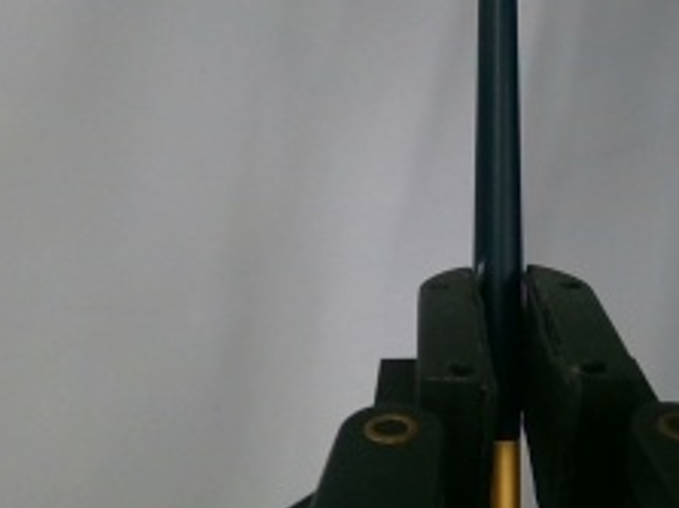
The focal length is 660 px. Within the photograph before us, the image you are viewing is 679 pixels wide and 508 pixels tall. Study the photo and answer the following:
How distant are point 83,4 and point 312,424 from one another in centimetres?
14.6

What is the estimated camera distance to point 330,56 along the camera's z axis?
0.207m

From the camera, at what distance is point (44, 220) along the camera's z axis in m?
0.202

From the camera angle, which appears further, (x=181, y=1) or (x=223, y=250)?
(x=181, y=1)

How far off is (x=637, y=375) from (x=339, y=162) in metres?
0.138

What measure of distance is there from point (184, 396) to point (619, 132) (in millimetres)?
148

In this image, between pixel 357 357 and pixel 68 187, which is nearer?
pixel 357 357

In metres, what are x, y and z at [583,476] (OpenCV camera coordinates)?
(0.029, 0.026, 0.073)

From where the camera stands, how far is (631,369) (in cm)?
7.2

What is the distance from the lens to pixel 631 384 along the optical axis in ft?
0.232

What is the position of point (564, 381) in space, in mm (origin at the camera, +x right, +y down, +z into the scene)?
(26, 15, 73)

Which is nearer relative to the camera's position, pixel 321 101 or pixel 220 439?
pixel 220 439

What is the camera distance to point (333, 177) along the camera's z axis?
0.648 feet

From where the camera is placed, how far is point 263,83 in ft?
0.679

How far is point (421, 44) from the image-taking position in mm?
206

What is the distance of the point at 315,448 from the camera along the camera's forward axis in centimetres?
17.9

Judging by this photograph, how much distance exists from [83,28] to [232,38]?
0.148 feet
